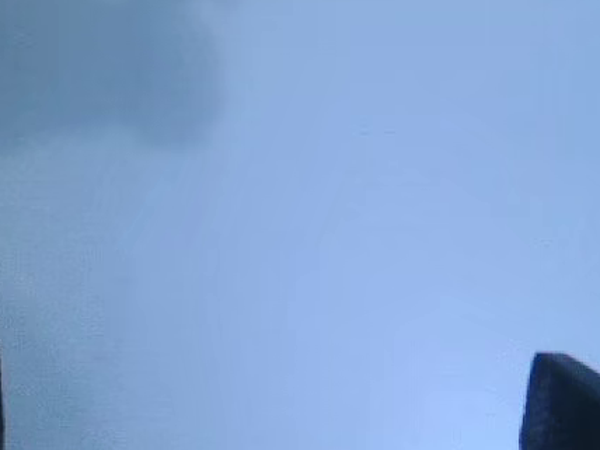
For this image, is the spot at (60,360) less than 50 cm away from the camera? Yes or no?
yes

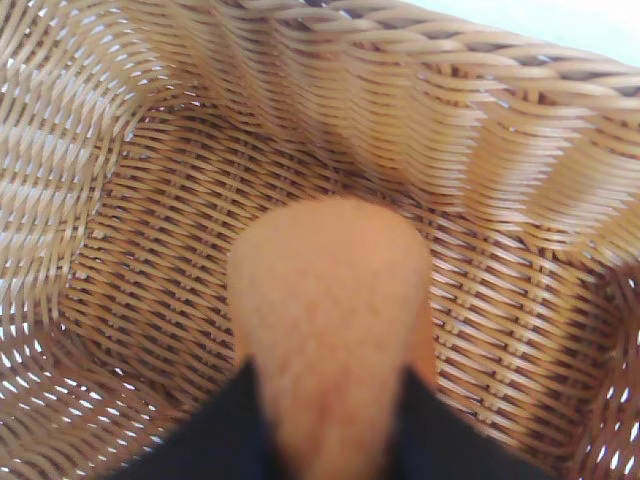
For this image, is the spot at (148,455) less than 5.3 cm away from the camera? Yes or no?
no

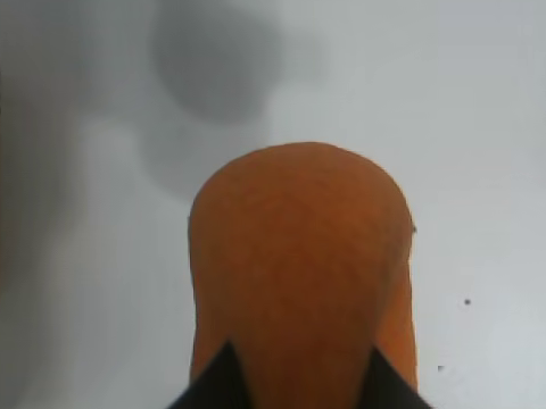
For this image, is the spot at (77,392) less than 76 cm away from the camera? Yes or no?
yes

